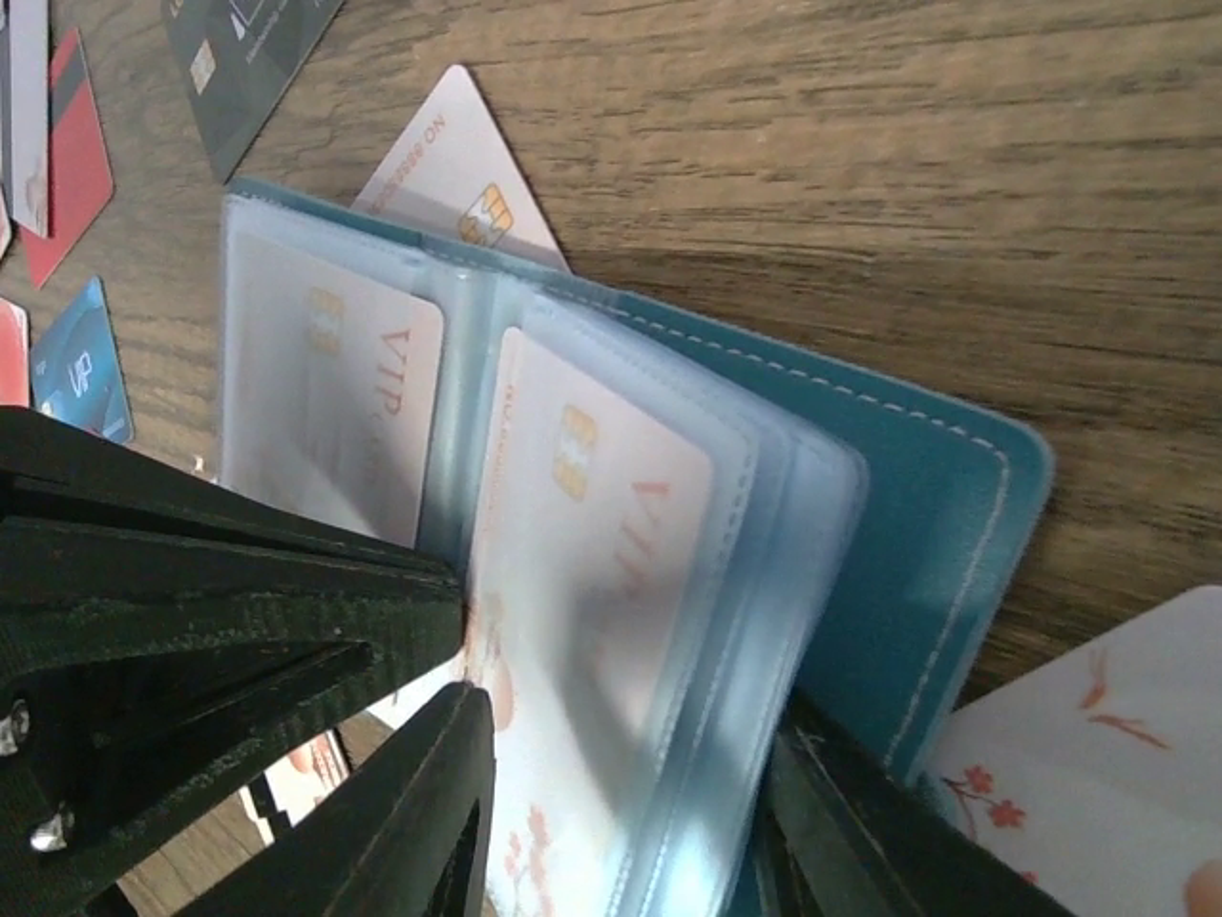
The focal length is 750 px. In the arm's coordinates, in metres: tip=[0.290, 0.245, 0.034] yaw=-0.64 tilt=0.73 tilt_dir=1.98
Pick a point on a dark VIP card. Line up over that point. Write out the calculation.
Dark VIP card: at (239, 48)
Spot straight below the gripper: (619, 727)
Error right in the picture ≈ -0.122 m
Error up in the picture ≈ 0.120 m
Picture right, in the arm's axes = (cos(yaw), sin(yaw)) = (cos(-0.64), sin(-0.64)) = (0.802, -0.597)
Picture up, in the arm's axes = (-sin(yaw), cos(yaw)) = (0.597, 0.802)
Move = error right × picture right + error up × picture up = -0.122 × (0.802, -0.597) + 0.120 × (0.597, 0.802) = (-0.026, 0.169) m
New position = tip + move = (0.290, 0.245) + (-0.026, 0.169) = (0.264, 0.414) m
Distance to move = √((-0.026)² + 0.169²) = 0.171 m
Lined up already (within 0.02 m)? 0.171 ≥ 0.02, so no
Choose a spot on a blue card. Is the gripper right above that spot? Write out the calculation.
Blue card: at (73, 358)
Spot straight below the gripper: (619, 727)
Error right in the picture ≈ -0.252 m
Error up in the picture ≈ 0.053 m
Picture right, in the arm's axes = (cos(yaw), sin(yaw)) = (cos(-0.64), sin(-0.64)) = (0.802, -0.597)
Picture up, in the arm's axes = (-sin(yaw), cos(yaw)) = (0.597, 0.802)
Move = error right × picture right + error up × picture up = -0.252 × (0.802, -0.597) + 0.053 × (0.597, 0.802) = (-0.170, 0.193) m
New position = tip + move = (0.290, 0.245) + (-0.170, 0.193) = (0.120, 0.438) m
Distance to move = √((-0.170)² + 0.193²) = 0.257 m
Lined up (within 0.02 m)? 0.257 ≥ 0.02, so no
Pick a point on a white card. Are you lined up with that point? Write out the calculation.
White card: at (447, 180)
Spot straight below the gripper: (619, 727)
Error right in the picture ≈ -0.052 m
Error up in the picture ≈ 0.080 m
Picture right, in the arm's axes = (cos(yaw), sin(yaw)) = (cos(-0.64), sin(-0.64)) = (0.802, -0.597)
Picture up, in the arm's axes = (-sin(yaw), cos(yaw)) = (0.597, 0.802)
Move = error right × picture right + error up × picture up = -0.052 × (0.802, -0.597) + 0.080 × (0.597, 0.802) = (0.006, 0.095) m
New position = tip + move = (0.290, 0.245) + (0.006, 0.095) = (0.296, 0.340) m
Distance to move = √(0.006² + 0.095²) = 0.095 m
Lined up (within 0.02 m)? 0.095 ≥ 0.02, so no
